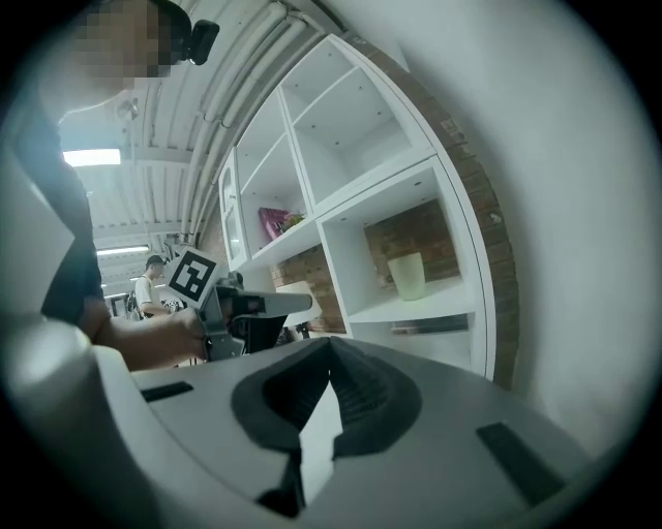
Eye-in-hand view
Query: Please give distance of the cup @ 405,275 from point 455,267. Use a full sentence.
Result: A string stretched from the cup @ 405,275 to point 455,267 would measure 28.6 cm.
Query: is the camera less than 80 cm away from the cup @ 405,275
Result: yes
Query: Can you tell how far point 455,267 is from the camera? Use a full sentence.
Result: The camera is separated from point 455,267 by 43.8 cm.
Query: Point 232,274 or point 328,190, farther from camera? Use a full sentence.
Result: In terms of distance to the camera, between point 232,274 and point 328,190 the larger belongs to point 328,190.
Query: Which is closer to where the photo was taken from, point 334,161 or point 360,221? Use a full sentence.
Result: Comparing point 334,161 and point 360,221, the smaller distance from the camera belongs to point 360,221.
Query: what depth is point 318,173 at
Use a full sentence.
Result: The distance from the camera to point 318,173 is 40.3 cm.
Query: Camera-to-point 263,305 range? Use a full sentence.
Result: In camera coordinates, point 263,305 has a depth of 17.9 cm.
